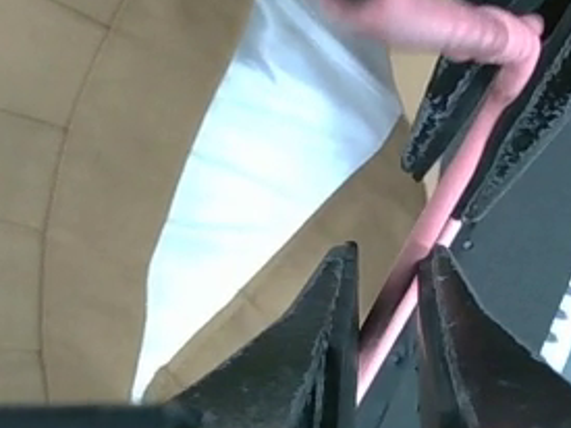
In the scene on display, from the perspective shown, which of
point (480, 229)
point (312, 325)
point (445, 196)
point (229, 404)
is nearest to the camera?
point (229, 404)

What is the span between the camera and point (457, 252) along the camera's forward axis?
33.7cm

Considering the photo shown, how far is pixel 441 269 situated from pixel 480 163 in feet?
0.058

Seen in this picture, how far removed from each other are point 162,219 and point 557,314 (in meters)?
0.180

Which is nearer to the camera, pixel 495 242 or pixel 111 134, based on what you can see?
pixel 111 134

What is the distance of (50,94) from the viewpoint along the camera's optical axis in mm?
264

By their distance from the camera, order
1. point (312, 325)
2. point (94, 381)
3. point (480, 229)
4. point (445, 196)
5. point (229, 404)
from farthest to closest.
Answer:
point (480, 229) → point (94, 381) → point (445, 196) → point (312, 325) → point (229, 404)

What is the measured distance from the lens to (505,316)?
0.342 m

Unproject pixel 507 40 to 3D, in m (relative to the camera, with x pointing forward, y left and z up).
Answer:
(0.097, -0.027, 0.021)

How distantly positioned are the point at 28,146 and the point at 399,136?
0.145 m

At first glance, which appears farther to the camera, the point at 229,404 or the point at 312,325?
the point at 312,325

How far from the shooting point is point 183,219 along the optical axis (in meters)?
0.293

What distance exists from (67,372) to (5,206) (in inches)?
2.05

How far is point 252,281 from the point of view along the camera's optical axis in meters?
0.312

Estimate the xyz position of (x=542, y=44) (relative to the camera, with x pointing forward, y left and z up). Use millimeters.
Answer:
(104, -34, 23)

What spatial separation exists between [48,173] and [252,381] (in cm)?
18.9

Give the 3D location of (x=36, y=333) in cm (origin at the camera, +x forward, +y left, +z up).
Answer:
(24.9, 7.1, -3.4)

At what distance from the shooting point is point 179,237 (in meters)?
0.293

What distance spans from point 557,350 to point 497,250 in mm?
53

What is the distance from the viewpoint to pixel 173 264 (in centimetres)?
29.3

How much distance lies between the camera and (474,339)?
3.82 inches

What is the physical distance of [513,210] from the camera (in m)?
0.344
